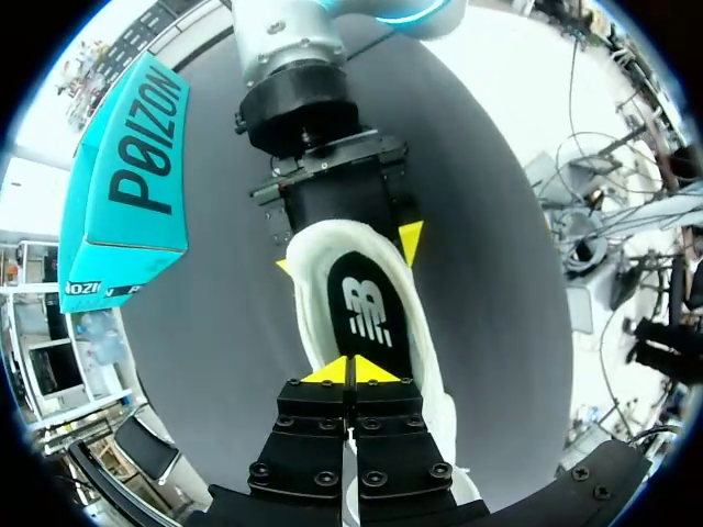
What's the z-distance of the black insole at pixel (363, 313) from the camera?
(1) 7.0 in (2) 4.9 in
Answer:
(1)
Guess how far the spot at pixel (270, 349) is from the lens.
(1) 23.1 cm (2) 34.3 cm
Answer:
(1)
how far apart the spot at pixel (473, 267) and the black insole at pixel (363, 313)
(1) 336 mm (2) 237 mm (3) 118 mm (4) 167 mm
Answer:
(3)
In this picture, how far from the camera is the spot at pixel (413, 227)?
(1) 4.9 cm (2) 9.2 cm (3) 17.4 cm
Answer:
(3)
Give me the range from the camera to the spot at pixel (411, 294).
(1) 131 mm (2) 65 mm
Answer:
(1)
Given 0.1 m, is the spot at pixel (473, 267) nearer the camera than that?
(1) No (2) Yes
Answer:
(1)
